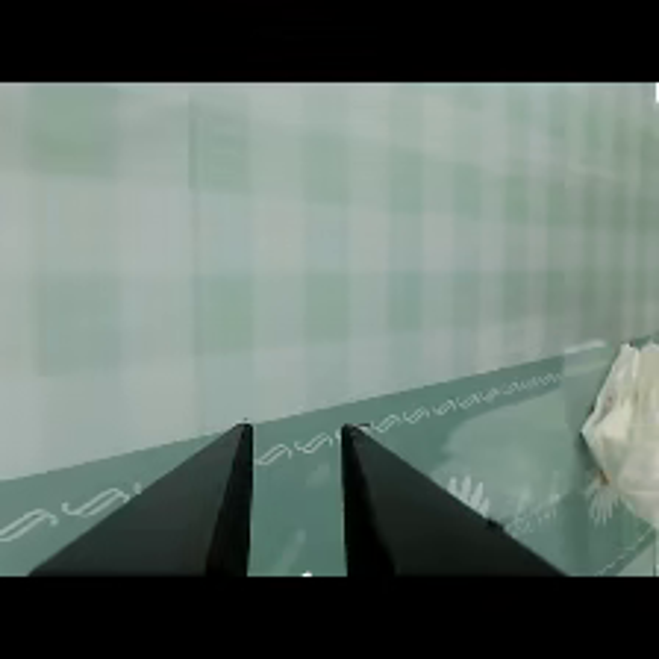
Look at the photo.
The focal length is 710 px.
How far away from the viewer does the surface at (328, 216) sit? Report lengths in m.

around 0.40 meters

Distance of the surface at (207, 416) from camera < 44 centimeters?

yes

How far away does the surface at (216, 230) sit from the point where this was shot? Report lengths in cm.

around 34 centimeters

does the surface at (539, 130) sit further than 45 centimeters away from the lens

yes

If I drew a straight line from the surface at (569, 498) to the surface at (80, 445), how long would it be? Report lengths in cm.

around 51 centimeters

